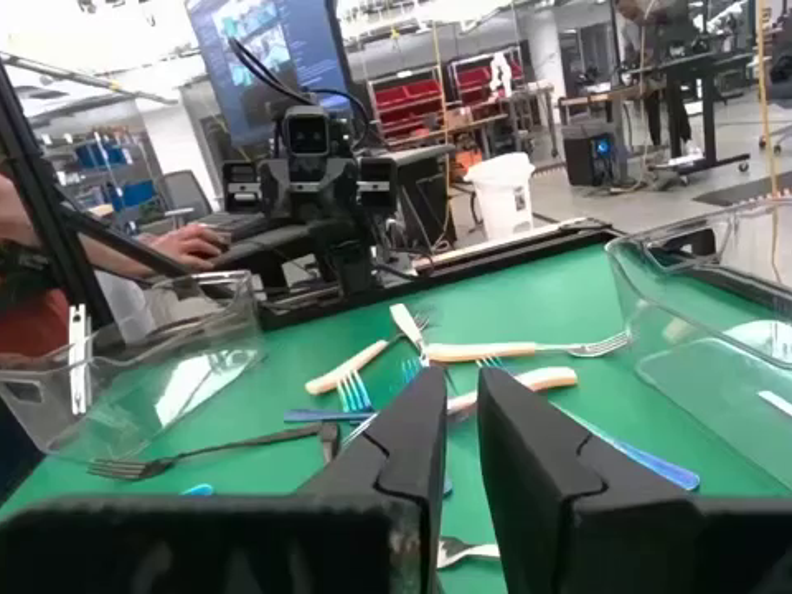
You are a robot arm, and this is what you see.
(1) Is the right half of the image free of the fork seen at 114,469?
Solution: yes
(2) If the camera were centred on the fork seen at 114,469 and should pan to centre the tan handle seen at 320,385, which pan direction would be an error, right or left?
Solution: left
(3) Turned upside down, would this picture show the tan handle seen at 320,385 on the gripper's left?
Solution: no
